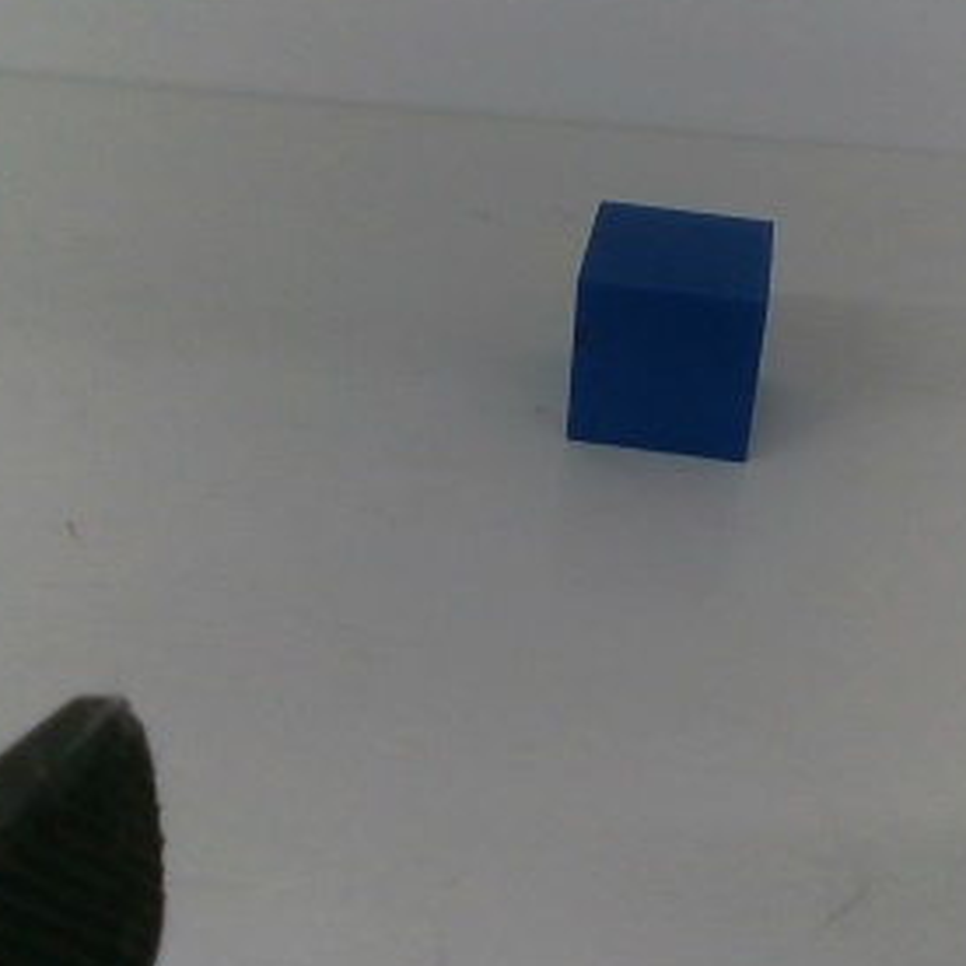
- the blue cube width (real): 0.049 meters
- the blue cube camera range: 0.421 meters
